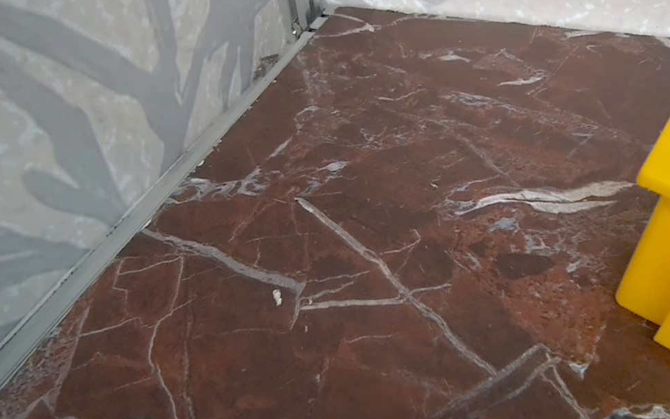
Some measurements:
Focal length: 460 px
> Can you tell if pixel (149, 254) is more than 20 cm away from the camera? (yes/no)
Yes
> Can you tell if pixel (164, 109) is more than 50 cm away from the camera? (yes/no)
No
> Can you tell if pixel (318, 259) is more than 20 cm away from the camera? (yes/no)
Yes
> Can you tell if pixel (565, 117) is more than 20 cm away from the camera? (yes/no)
Yes
> Can you tell if pixel (41, 232) is more than 70 cm away from the camera? (yes/no)
No
